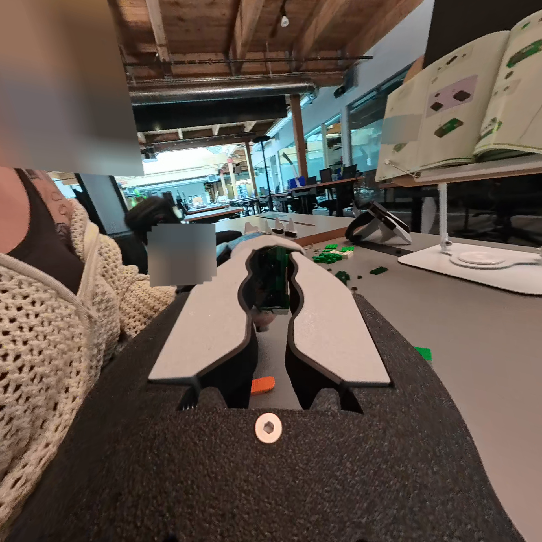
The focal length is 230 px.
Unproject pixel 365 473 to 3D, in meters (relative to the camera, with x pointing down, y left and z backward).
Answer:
(0.038, -0.018, -0.043)

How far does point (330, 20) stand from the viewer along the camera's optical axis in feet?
11.054

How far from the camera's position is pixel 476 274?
36.4 centimetres

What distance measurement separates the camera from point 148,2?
257.8cm

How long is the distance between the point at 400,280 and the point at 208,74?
18.605ft

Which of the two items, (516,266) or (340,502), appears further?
(516,266)

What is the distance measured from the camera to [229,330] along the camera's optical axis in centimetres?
7.7

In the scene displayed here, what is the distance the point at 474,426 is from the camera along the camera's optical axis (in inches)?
6.50

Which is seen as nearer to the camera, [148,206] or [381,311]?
[148,206]

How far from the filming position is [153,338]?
0.074 m

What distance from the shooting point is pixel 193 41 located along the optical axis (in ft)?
12.622

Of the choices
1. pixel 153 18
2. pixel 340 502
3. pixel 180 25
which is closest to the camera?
pixel 340 502

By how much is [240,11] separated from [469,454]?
4.992m

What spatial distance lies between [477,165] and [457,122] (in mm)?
77

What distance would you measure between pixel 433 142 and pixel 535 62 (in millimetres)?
125

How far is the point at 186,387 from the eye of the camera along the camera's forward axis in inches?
2.40

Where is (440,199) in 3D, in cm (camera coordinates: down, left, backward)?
(-13.7, -32.4, -43.4)

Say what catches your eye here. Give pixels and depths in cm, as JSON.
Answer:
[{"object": "assembly", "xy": [277, 278], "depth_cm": 13.6}, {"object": "instruction booklet", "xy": [469, 102], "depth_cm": 34.6}, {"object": "white stand", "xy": [469, 266], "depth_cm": 38.8}]
